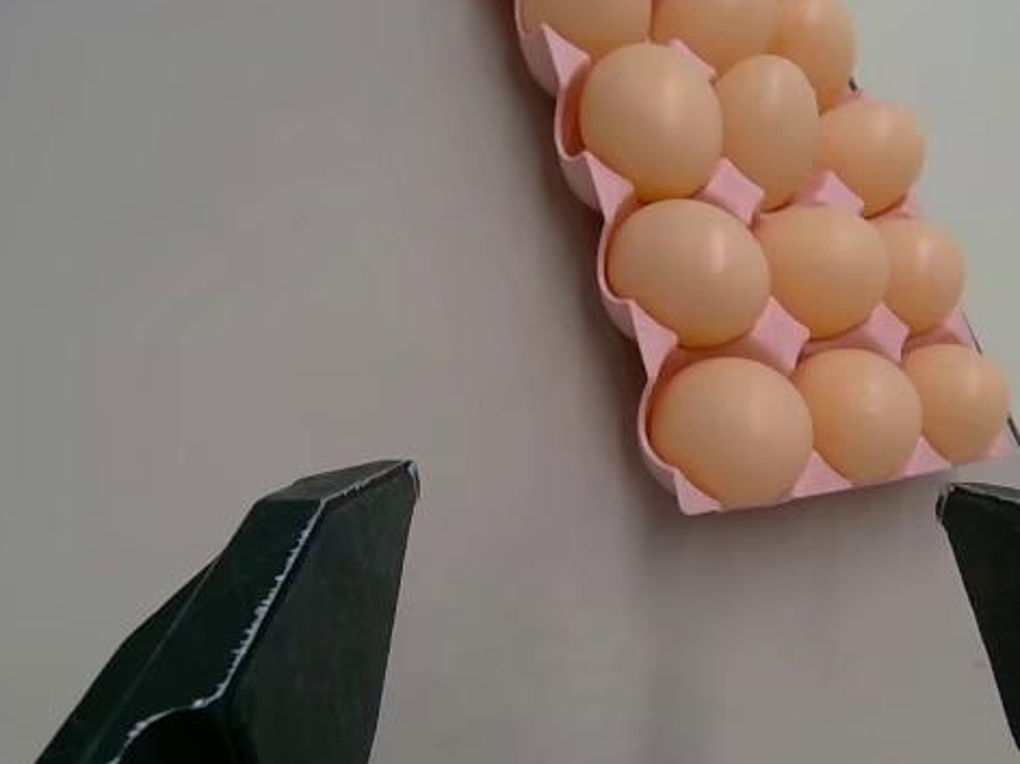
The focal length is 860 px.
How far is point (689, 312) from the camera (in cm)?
22.0
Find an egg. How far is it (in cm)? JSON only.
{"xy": [728, 423], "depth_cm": 21.1}
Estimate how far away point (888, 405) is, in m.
0.24
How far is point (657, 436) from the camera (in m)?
0.22
